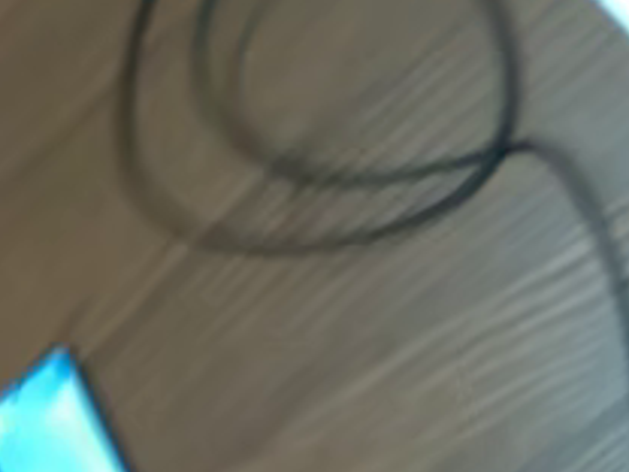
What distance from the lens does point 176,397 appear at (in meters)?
0.526

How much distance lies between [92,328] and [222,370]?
8.5 centimetres

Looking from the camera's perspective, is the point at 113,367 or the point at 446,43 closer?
the point at 446,43

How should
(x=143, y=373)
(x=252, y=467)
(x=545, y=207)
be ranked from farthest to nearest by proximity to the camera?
1. (x=143, y=373)
2. (x=252, y=467)
3. (x=545, y=207)

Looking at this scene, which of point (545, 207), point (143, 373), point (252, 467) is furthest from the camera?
point (143, 373)

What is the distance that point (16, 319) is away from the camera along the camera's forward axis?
57.9 cm

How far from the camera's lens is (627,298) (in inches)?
16.62

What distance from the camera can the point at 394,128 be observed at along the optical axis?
0.481 m

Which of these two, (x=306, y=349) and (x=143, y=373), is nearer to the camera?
(x=306, y=349)

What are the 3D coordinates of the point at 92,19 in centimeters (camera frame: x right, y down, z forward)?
(-12.3, -12.3, 57.3)

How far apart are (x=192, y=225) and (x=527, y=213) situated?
7.16 inches

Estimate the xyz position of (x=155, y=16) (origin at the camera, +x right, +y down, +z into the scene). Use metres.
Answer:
(-0.085, -0.121, 0.553)

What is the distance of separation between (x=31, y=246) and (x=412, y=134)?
23.5cm

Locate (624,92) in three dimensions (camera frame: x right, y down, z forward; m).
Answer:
(0.140, -0.065, 0.429)

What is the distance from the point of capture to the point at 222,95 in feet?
1.733

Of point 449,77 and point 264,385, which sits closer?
point 449,77

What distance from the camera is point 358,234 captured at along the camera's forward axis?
0.485m

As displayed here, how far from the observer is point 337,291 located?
0.488 metres

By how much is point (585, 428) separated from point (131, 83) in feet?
1.004

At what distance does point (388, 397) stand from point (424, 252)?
0.071 metres

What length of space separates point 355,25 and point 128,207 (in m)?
0.160

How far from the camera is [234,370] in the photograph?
511 mm

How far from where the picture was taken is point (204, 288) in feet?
1.717
